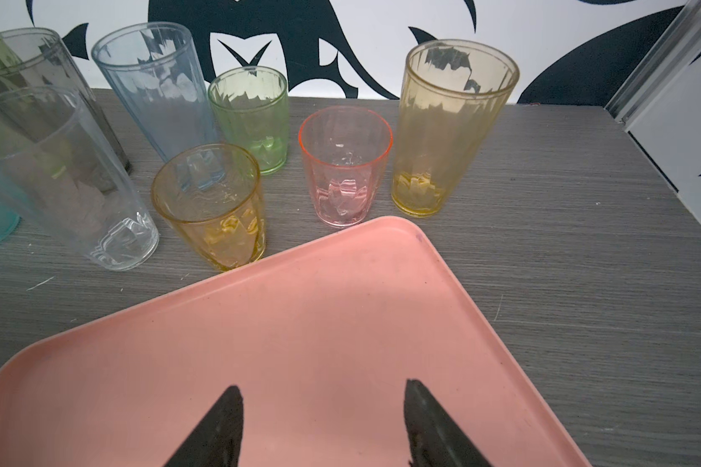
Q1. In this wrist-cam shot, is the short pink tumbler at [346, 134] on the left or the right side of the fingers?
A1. Right

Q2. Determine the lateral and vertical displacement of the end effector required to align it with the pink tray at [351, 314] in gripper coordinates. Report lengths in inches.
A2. Right: 1.0 inches, then down: 3.5 inches

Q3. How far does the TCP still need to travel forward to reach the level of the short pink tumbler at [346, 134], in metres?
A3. Around 0.243 metres

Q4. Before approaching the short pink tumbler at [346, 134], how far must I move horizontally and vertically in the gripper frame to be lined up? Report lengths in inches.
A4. Right: 1.0 inches, then up: 1.6 inches

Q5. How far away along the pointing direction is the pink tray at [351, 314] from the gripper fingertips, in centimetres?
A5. Around 13.3 centimetres

